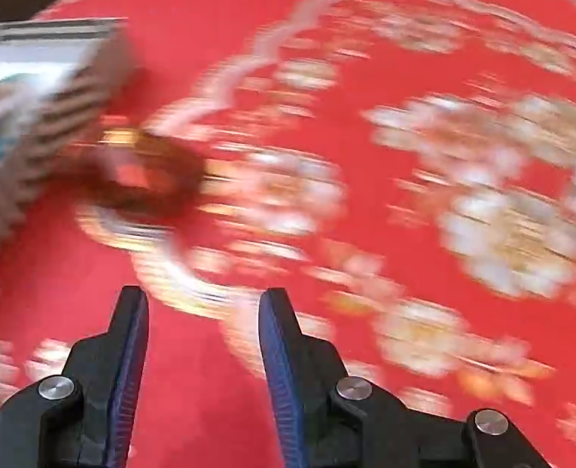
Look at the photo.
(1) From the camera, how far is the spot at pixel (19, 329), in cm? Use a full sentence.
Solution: From the lens, the spot at pixel (19, 329) is about 17.2 cm away.
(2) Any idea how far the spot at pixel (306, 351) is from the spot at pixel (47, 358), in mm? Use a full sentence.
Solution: The spot at pixel (306, 351) and the spot at pixel (47, 358) sit about 124 mm from each other.
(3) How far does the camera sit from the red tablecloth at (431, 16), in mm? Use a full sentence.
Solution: The depth of the red tablecloth at (431, 16) is 268 mm.
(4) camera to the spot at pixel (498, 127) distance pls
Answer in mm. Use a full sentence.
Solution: The range from the camera to the spot at pixel (498, 127) is 211 mm.
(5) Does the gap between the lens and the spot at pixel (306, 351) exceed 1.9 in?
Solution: yes
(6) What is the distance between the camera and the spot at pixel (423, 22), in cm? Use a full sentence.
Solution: From the lens, the spot at pixel (423, 22) is about 26.4 cm away.
